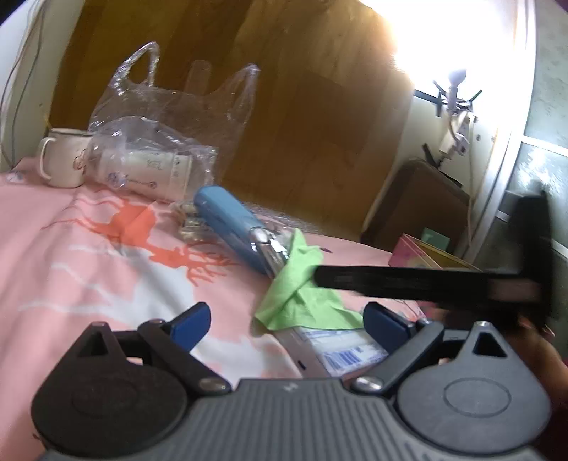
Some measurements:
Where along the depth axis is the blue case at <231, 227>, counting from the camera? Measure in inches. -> 11.7 inches
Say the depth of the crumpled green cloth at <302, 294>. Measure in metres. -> 0.233 metres
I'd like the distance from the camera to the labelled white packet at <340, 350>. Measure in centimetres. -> 19.3 centimetres
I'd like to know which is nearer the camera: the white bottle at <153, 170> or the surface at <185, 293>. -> the surface at <185, 293>
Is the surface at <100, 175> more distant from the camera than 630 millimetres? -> nope
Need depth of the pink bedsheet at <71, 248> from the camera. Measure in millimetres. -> 173 millimetres
